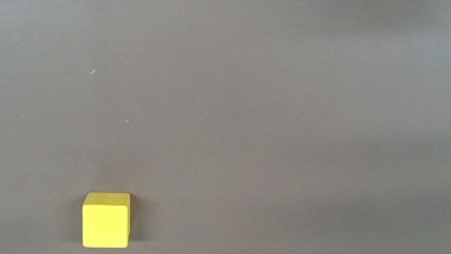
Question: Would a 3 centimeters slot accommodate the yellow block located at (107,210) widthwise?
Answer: No.

